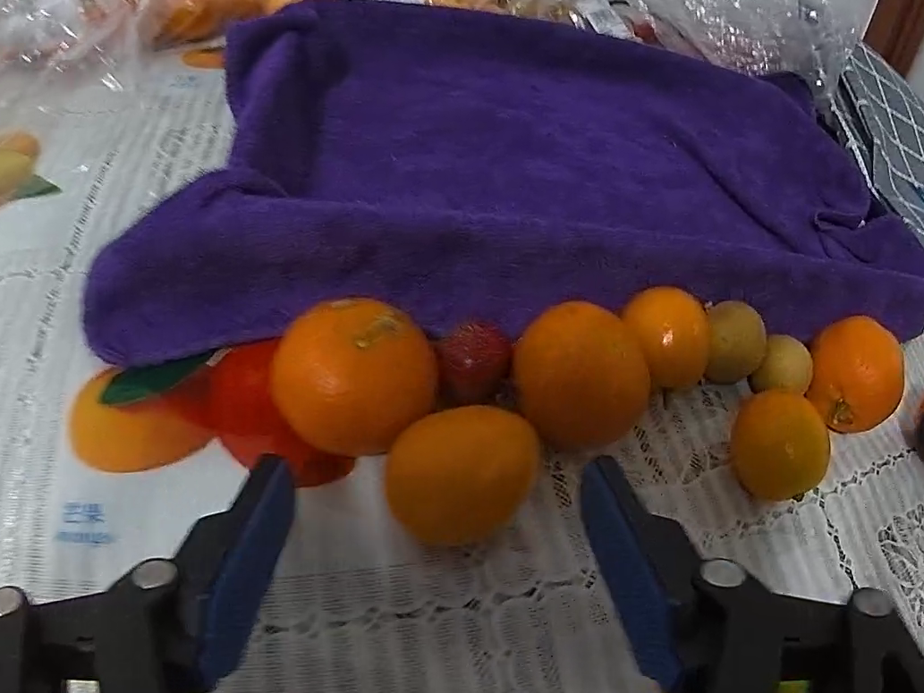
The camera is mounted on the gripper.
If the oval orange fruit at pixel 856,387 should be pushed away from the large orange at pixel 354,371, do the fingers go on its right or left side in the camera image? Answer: Left.
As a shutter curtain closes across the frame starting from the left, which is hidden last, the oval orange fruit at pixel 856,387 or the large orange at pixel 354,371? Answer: The oval orange fruit.
